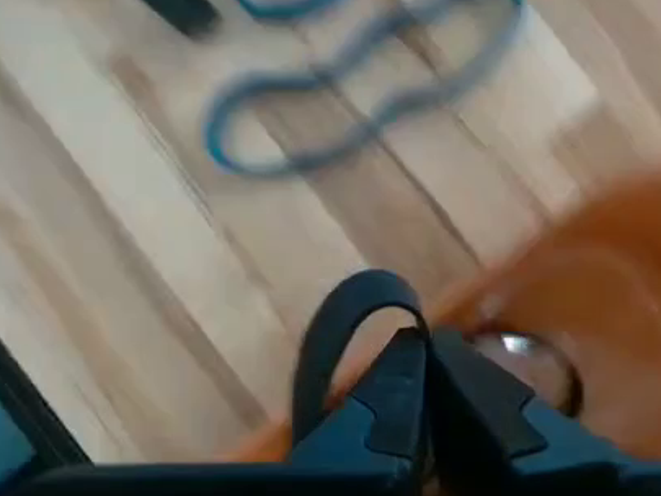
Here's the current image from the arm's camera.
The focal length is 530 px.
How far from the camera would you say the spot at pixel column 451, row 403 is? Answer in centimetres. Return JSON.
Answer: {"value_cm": 7.8}
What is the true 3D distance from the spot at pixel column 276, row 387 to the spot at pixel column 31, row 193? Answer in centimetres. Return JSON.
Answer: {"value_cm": 16.1}
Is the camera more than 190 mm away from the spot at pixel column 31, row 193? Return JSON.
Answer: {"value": true}
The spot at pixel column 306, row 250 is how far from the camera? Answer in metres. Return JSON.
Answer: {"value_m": 0.260}
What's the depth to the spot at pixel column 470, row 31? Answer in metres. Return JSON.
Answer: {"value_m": 0.239}
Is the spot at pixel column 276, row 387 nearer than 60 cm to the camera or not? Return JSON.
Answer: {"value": true}
